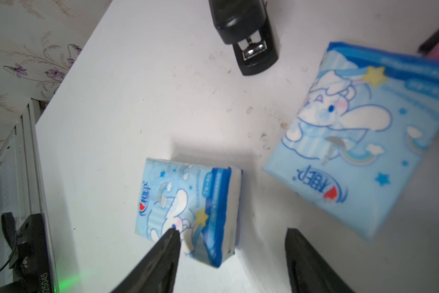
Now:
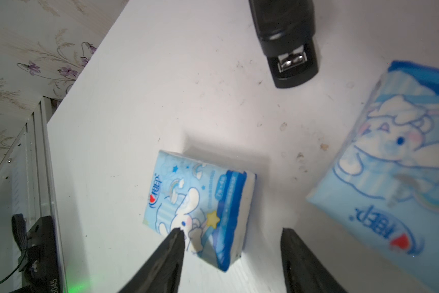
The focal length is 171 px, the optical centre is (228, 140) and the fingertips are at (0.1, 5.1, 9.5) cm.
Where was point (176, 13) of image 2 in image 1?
[154, 12]
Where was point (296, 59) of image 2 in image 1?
[257, 48]
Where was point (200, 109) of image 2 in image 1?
[178, 101]
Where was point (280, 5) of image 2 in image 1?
out of view
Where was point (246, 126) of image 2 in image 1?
[218, 112]
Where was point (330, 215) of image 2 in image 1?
[279, 178]
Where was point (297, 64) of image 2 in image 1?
[259, 52]
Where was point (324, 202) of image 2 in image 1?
[274, 168]
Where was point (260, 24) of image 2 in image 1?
[216, 13]
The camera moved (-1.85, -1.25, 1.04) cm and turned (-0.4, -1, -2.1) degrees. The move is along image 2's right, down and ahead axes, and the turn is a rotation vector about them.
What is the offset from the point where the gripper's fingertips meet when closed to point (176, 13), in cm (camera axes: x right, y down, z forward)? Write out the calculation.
Same point in image 1: (154, 12)
Lens distortion: small
With the camera's turn undone = (154, 12) rotated by (0.4, 1, 2.1) degrees = (162, 8)
Disparity in x = 162 - 176 = -14 px
Pixels from centre = 162 - 228 = -66 px
Depth = (focal length * move right - pixels from centre * move ahead) / disparity = (171 * (-1.85) - (-66) * 1.04) / (-14) = (-316.35 - (-68.64)) / (-14) = -247.71 / (-14) = 17.7 cm
Right of the camera ≈ -5.3 cm
Down from the camera ≈ -12.3 cm
Offset = (right, down, depth) - fingertips = (-5.3, -12.3, 17.7) - (0.1, 5.1, 9.5) = (-5.4, -17.4, 8.2) cm
Between the fingers? no
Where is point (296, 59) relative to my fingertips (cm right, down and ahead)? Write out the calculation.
Same point in image 1: (257, 48)
Lens distortion: small
With the camera's turn undone = (257, 48) rotated by (0.4, 1, 2.1) degrees = (264, 47)
Disparity in x = 264 - 296 = -32 px
Pixels from centre = 264 - 228 = 36 px
Depth = (focal length * move right - pixels from centre * move ahead) / disparity = (171 * (-1.85) - 36 * 1.04) / (-32) = (-316.35 - 37.44) / (-32) = -353.79 / (-32) = 11.1 cm
Right of the camera ≈ 4.4 cm
Down from the camera ≈ -4.8 cm
Offset = (right, down, depth) - fingertips = (4.4, -4.8, 11.1) - (0.1, 5.1, 9.5) = (4.3, -9.9, 1.6) cm
Between the fingers? no
